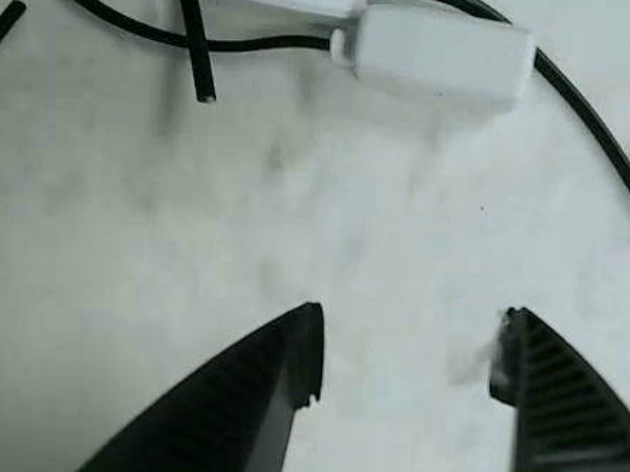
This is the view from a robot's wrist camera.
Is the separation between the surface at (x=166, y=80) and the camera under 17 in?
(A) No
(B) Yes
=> B
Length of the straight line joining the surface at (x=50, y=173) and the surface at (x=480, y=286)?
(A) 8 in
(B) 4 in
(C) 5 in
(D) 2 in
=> C
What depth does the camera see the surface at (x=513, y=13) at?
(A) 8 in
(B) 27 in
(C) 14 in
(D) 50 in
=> A
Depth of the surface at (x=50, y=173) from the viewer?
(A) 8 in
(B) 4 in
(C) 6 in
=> A
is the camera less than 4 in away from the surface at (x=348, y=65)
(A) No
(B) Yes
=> A
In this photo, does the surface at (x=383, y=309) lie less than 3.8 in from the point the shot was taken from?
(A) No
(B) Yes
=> A
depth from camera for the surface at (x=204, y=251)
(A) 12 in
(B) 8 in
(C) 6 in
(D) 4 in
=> B
